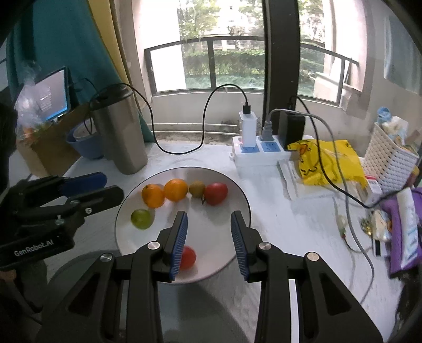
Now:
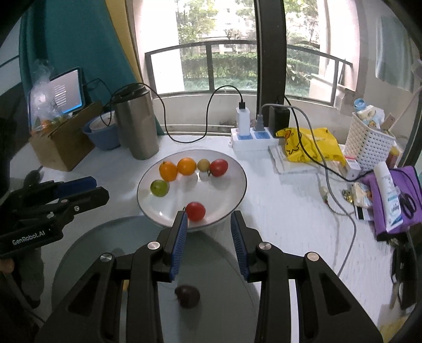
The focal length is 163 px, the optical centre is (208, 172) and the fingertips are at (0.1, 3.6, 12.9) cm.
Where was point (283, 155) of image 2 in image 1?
[296, 174]
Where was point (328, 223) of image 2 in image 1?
[343, 264]
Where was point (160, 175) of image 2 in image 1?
[143, 201]
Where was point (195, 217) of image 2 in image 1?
[184, 264]
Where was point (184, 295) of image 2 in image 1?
out of view
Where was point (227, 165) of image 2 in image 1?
[226, 190]
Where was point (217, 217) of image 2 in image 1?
[211, 267]
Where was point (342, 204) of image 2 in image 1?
[360, 239]
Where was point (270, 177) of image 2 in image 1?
[280, 204]
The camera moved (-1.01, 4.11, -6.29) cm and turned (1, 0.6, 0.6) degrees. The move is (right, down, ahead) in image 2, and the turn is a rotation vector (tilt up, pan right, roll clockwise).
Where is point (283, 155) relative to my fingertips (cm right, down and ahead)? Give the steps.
In image 1: (296, 174)
Lens distortion: too large to triangulate
Estimated depth: about 30.2 cm
Right of the camera: about 15.0 cm
Down from the camera: about -3.5 cm
From the fingertips = (right, down, depth) - fingertips = (15.0, -3.5, 30.2) - (0.1, 3.6, 12.9) = (14.9, -7.1, 17.3) cm
Between the fingers? no
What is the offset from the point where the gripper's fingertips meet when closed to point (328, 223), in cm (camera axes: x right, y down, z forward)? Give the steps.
In image 1: (343, 264)
Lens distortion: too large to triangulate
Estimated depth: about 19.1 cm
Right of the camera: about 18.4 cm
Down from the camera: about 7.9 cm
From the fingertips = (right, down, depth) - fingertips = (18.4, 7.9, 19.1) - (0.1, 3.6, 12.9) = (18.3, 4.3, 6.2) cm
Between the fingers? no
